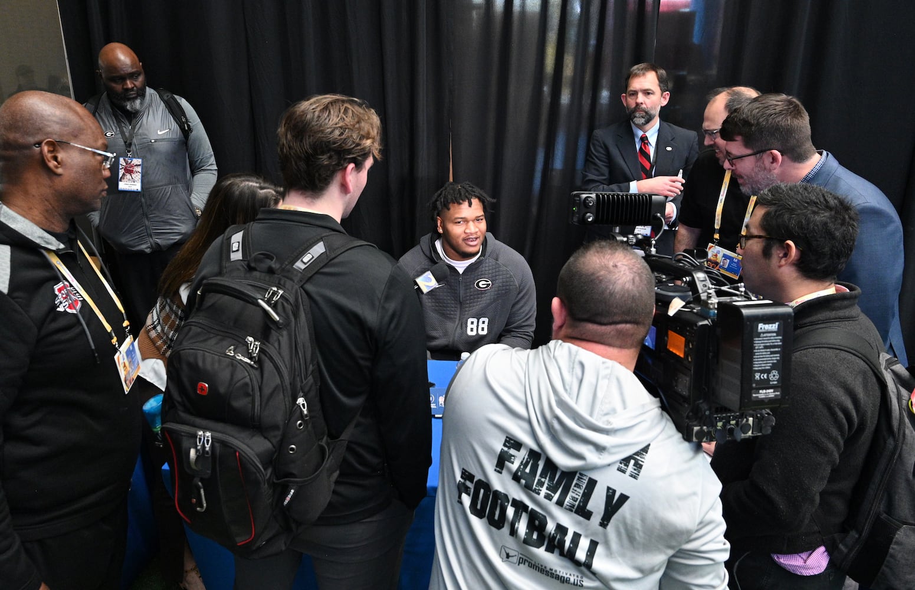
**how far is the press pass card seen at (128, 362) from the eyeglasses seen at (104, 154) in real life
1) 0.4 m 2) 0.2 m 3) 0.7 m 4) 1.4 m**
1

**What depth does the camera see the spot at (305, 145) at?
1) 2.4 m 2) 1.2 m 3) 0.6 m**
2

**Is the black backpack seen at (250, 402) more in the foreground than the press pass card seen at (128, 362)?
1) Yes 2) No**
1

